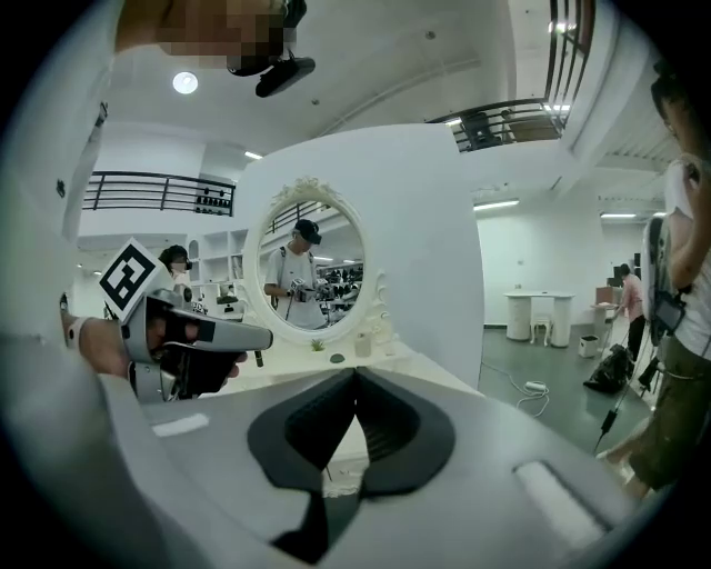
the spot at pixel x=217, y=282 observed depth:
169 cm.
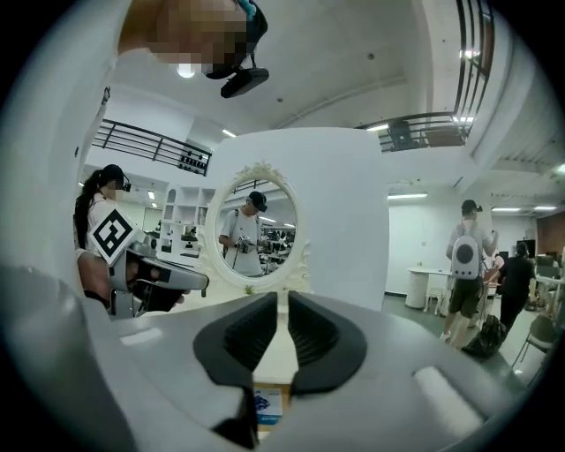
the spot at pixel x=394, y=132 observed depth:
187 cm.
